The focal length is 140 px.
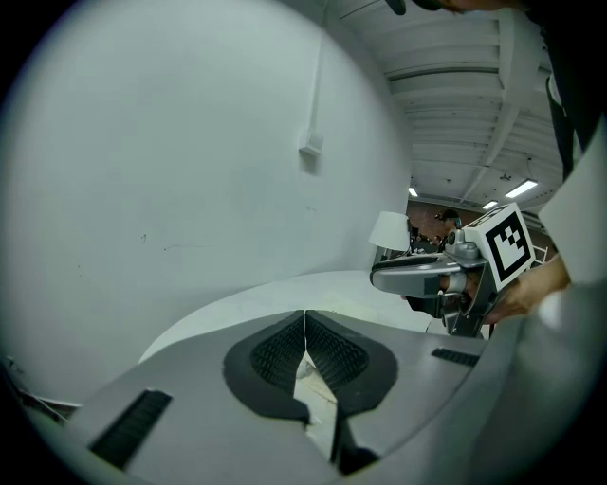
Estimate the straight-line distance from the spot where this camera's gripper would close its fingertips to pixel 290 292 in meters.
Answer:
0.436

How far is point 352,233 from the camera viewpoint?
87.7 cm

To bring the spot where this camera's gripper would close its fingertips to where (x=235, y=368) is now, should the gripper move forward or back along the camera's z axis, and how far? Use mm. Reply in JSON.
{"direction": "back", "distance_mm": 65}

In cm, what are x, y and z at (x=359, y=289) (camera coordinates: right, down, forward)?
(25.3, 21.0, 59.4)

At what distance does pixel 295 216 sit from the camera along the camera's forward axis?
563 mm

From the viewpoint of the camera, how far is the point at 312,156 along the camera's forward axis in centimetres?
53.5

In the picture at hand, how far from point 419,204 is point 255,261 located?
5629mm

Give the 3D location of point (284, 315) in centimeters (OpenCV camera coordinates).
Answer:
(-1.4, 5.4, 9.7)

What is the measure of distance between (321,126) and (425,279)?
0.676 m

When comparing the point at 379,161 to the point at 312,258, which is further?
the point at 379,161

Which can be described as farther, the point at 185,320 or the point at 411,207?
the point at 411,207

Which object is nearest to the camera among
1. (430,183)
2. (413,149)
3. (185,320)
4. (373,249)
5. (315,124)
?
(185,320)

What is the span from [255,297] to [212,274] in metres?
0.162

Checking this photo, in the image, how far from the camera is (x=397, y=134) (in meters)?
1.084

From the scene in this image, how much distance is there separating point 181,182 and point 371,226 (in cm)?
113.8

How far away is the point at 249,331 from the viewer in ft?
0.238

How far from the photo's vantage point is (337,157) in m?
0.627

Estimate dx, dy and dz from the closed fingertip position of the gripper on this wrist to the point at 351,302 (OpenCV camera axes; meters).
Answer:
(0.133, 0.124, 0.278)

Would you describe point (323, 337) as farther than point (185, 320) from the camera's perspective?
No

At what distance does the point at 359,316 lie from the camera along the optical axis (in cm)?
33.2

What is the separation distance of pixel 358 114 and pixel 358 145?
20.8 centimetres

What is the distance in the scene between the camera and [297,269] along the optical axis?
64.3 cm

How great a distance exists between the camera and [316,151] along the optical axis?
490mm

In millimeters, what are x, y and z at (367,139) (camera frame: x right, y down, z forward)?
(414, -663, 757)

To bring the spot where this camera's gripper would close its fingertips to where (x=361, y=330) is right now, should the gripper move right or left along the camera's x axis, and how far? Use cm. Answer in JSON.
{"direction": "right", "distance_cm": 2.5}

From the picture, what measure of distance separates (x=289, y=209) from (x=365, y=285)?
0.493m

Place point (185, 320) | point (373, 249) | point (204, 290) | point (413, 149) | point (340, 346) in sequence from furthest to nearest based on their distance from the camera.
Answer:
point (413, 149) > point (373, 249) > point (204, 290) > point (185, 320) > point (340, 346)
